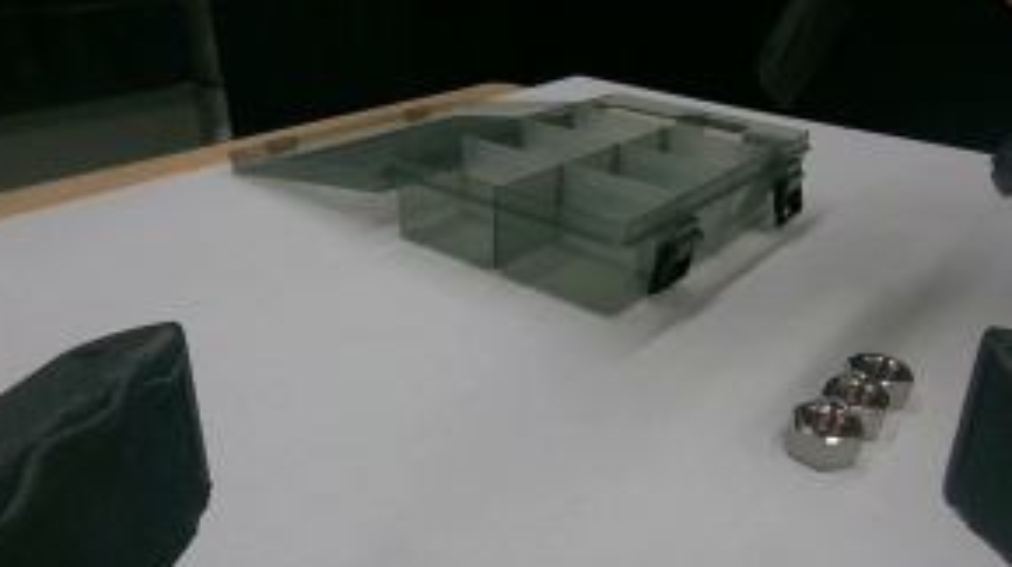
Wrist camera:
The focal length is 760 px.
Depth to the shiny metal nut at (849,390), please.
Answer: 25.5 cm from the camera.
how far away is the shiny metal nut at (849,390) from the grey compartment box at (590,183)
Answer: About 15.4 cm, straight-line.
Range to the hexagonal nut at (824,435)?
Answer: 23.4 cm from the camera.
How far off is the grey compartment box at (590,183) from whoever took this picture?
Answer: 34.8 cm, roughly.
Exceeds 4 cm in width: the hexagonal nut at (824,435)?
Answer: no
